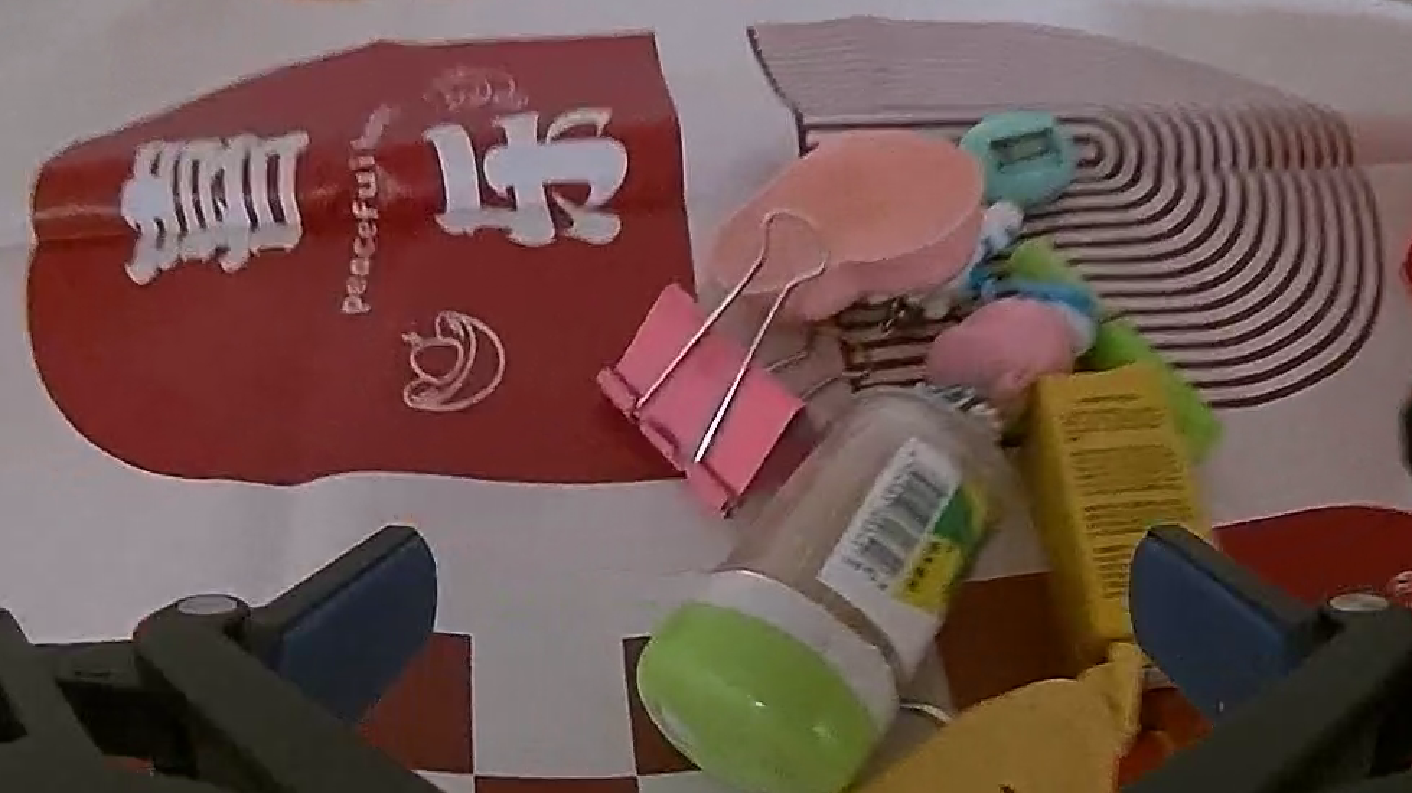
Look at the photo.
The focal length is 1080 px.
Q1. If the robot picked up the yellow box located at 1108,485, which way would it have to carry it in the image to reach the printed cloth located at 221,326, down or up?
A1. Up.

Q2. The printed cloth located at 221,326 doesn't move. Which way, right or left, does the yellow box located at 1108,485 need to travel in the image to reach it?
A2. Left.

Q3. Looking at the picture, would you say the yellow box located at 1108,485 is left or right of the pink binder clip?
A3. Right.

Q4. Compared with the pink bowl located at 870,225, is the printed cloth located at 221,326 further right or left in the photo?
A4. Left.

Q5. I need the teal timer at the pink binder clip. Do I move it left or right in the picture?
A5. Left.

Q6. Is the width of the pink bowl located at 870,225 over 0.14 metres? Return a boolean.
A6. False

